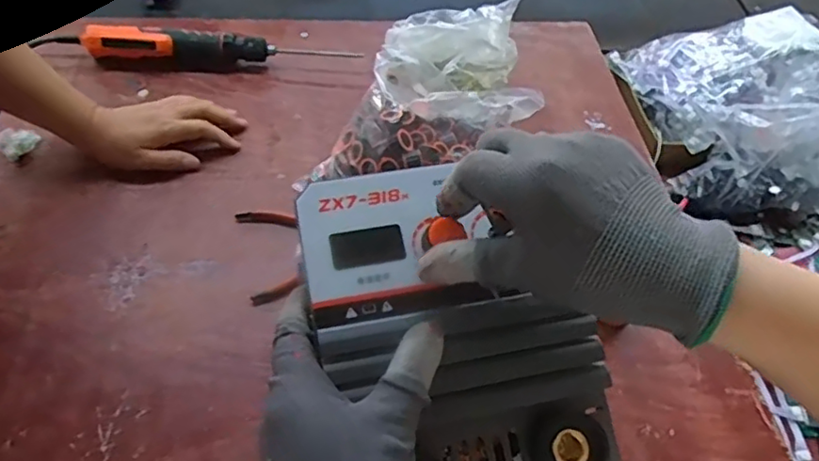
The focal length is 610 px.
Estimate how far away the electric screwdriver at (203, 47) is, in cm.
80.1
